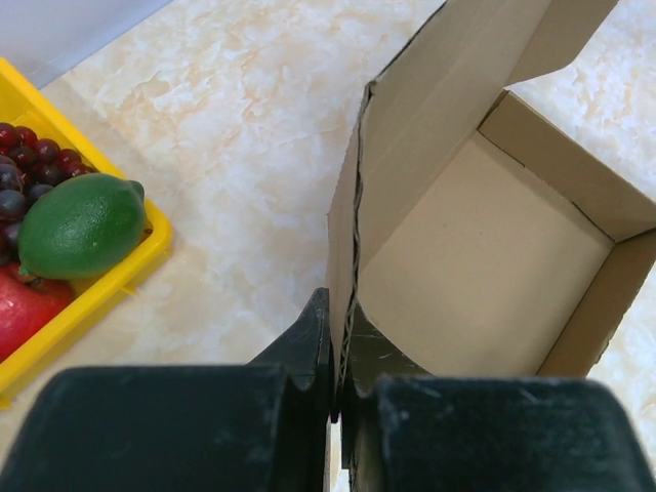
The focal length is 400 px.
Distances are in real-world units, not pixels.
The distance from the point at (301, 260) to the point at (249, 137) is 5.5 inches.
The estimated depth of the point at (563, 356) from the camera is 13.2 inches.
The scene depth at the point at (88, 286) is 12.6 inches.
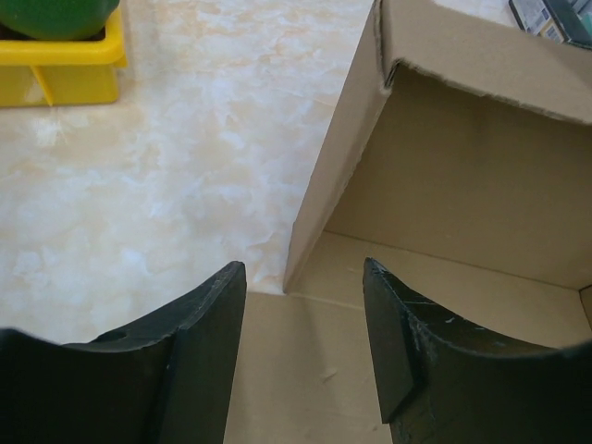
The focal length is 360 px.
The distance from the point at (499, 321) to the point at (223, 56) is 14.2 inches.
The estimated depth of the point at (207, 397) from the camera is 3.6 inches.
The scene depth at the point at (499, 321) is 11.1 inches.
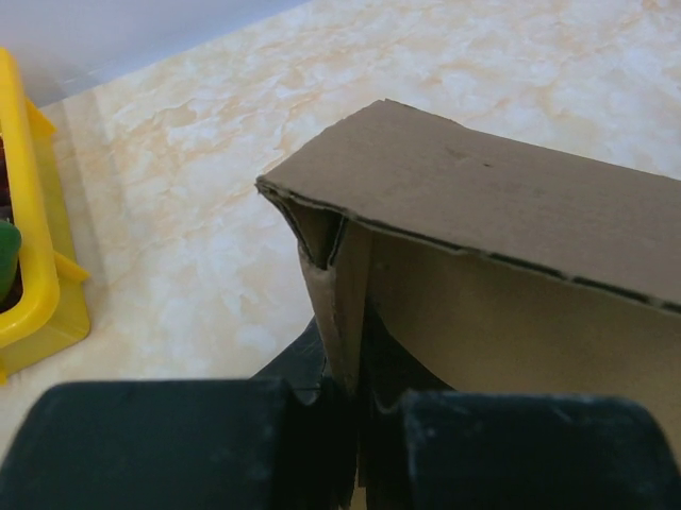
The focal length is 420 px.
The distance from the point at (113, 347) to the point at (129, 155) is 6.2 inches.
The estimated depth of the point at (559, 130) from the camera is 11.8 inches.
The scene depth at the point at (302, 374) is 3.2 inches.
